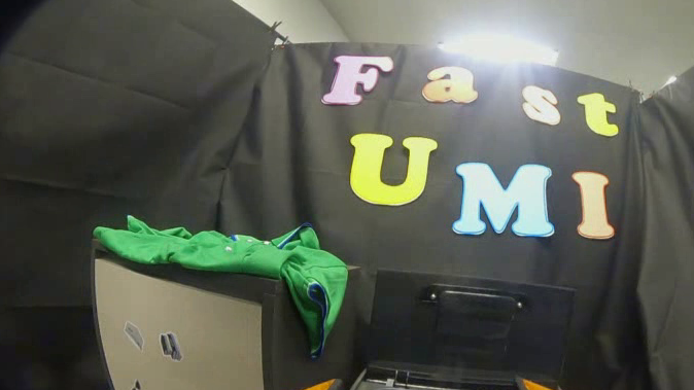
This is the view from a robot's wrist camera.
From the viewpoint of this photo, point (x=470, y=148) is one hundred twenty-one centimetres away.
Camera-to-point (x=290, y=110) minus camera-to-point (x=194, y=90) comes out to twenty-four centimetres.
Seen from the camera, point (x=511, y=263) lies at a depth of one hundred one centimetres.
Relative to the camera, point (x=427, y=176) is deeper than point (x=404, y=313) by sixty-nine centimetres.
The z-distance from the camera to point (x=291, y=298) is thirty-four centimetres.
